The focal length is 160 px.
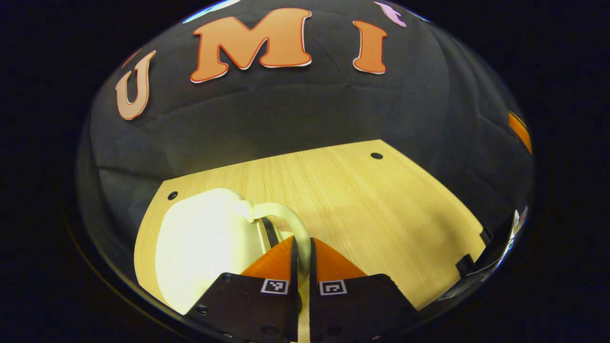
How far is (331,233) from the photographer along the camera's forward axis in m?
0.355

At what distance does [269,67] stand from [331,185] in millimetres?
463

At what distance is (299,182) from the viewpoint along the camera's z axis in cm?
50.8

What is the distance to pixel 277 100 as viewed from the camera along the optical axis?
429 mm

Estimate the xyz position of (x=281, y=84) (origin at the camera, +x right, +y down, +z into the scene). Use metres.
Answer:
(-0.070, -0.314, 0.389)

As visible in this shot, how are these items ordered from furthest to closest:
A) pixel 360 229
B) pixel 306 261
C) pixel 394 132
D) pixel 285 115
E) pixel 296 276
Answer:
pixel 394 132 → pixel 285 115 → pixel 360 229 → pixel 306 261 → pixel 296 276

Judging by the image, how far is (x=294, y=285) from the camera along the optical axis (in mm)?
68

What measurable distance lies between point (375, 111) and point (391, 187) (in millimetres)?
356

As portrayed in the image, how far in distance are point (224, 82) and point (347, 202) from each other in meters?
0.552

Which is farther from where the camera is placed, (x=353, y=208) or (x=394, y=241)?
(x=353, y=208)

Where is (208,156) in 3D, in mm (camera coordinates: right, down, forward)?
(-371, -82, 505)

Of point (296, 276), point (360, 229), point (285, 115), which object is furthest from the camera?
point (285, 115)

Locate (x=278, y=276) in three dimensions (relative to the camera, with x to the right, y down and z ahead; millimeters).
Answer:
(-17, 73, 76)

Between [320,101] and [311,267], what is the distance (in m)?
0.518

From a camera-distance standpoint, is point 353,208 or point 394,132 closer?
point 353,208

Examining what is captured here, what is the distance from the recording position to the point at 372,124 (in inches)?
22.97

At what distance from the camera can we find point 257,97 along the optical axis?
40.0 centimetres

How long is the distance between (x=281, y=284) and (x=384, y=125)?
73.1cm

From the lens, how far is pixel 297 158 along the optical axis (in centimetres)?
59.7

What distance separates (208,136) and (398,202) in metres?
0.683

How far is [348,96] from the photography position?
1.513 ft

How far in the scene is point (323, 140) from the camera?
1.955 feet

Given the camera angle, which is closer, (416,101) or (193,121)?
(193,121)
